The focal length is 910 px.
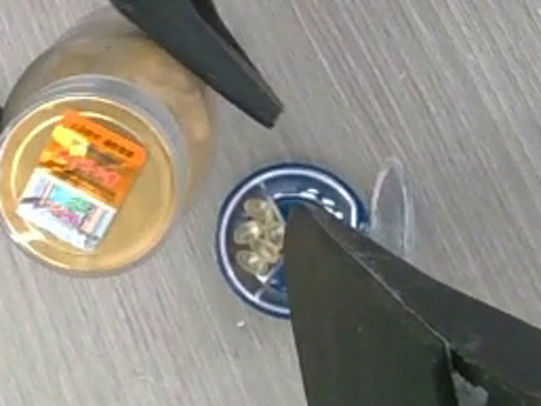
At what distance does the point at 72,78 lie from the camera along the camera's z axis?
0.18m

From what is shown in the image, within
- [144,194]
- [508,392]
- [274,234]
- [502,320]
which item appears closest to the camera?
[508,392]

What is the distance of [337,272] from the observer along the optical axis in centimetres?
12.0

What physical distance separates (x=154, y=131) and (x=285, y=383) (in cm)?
30.1

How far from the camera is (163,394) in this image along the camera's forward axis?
46.0 centimetres

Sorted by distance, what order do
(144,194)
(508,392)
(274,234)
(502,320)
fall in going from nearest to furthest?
1. (508,392)
2. (502,320)
3. (144,194)
4. (274,234)

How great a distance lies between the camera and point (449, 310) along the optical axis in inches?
4.03

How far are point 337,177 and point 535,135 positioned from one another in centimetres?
9.5

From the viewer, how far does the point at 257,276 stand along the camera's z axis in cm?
46.0

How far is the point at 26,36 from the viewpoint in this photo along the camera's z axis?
18.83 inches

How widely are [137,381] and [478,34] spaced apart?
0.792ft

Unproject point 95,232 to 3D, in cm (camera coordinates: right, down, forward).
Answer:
(-3.6, 0.6, 18.2)

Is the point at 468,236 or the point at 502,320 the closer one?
the point at 502,320

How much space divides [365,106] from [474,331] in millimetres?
379

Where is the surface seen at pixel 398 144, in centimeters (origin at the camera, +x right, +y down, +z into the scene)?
(6.0, -3.0, 46.7)

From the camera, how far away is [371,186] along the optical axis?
46.6cm

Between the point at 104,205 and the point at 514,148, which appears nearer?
the point at 104,205

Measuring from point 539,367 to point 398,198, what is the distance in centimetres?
38.1

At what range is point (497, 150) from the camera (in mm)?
465

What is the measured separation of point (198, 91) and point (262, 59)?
27.1 cm

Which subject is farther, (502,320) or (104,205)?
(104,205)

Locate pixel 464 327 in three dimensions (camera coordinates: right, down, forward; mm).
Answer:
(18, 12, 97)

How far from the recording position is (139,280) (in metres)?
0.47
